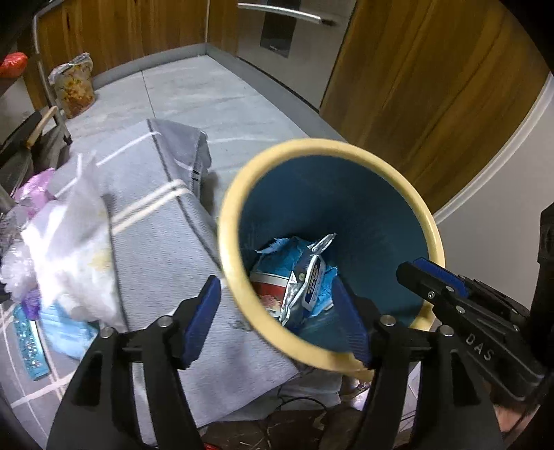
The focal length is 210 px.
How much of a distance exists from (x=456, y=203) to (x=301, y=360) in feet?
1.092

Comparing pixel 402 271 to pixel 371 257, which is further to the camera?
pixel 371 257

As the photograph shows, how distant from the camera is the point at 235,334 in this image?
0.161 metres

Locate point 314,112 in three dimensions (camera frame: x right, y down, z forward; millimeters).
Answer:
(124, -358, 589)

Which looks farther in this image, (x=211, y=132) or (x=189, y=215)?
(x=211, y=132)

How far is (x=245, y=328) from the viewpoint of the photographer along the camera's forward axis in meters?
0.164

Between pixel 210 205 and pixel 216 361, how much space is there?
39.1 cm

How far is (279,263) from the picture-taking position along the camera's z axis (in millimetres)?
387

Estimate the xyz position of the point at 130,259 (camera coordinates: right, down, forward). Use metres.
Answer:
(-0.142, 0.032, 0.174)

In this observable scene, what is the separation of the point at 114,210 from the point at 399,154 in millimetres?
542

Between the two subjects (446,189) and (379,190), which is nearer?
(379,190)

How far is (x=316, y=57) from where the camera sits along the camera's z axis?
454 mm

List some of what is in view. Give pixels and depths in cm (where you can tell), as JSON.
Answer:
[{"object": "light blue strip", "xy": [29, 341]}, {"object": "white plastic bag", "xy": [69, 256]}, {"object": "purple wrapper", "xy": [34, 186]}, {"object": "grey striped cloth", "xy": [156, 242], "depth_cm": 18.7}]

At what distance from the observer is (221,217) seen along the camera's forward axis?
176 millimetres

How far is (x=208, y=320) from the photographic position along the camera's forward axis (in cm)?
9.6

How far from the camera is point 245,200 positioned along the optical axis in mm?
197

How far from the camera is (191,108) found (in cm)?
67.2

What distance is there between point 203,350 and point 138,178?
8.16 inches
